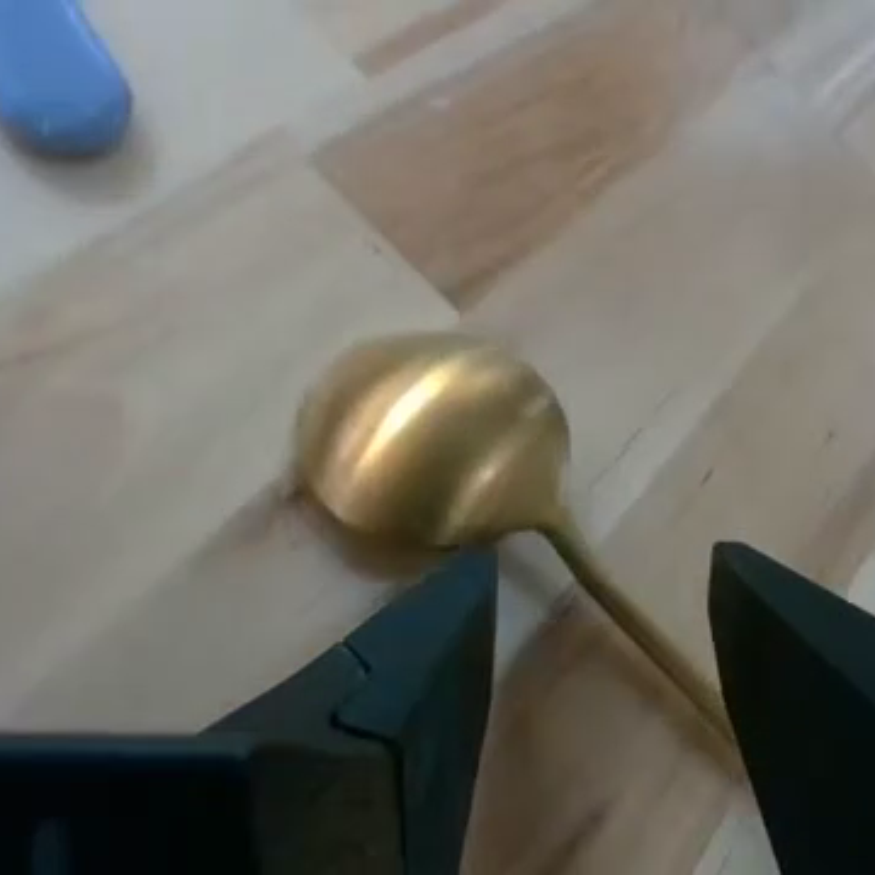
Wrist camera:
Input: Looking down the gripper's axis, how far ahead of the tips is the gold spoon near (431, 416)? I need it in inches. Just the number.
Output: 0.5
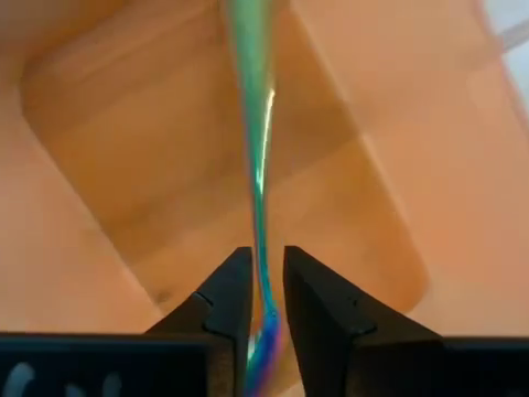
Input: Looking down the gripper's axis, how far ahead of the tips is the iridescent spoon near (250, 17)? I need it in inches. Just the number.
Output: 2.2
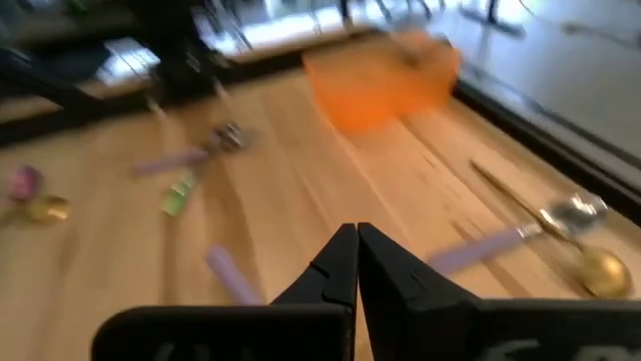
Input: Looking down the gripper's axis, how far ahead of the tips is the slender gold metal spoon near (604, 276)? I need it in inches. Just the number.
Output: 4.3
